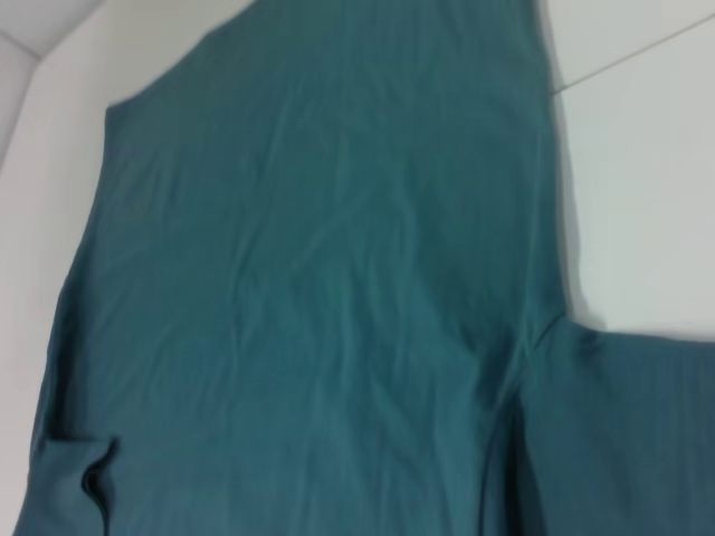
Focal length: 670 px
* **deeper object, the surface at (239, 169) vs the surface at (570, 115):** the surface at (239, 169)
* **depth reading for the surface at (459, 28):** 45.3 centimeters
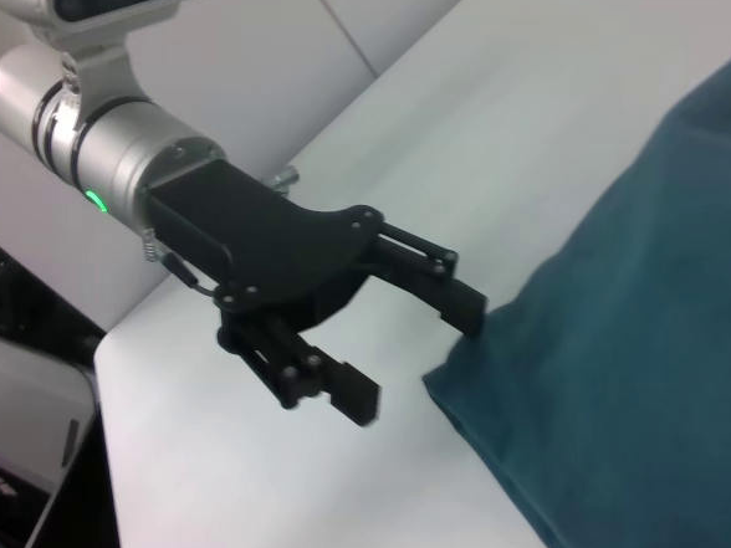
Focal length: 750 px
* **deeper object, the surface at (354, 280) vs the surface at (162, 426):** the surface at (162, 426)
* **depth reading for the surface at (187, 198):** 35.4 centimeters
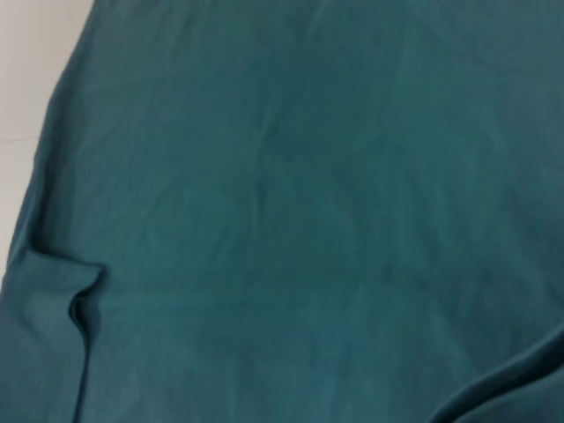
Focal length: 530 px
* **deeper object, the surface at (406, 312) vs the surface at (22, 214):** the surface at (22, 214)
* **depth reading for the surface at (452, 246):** 29.1 centimeters
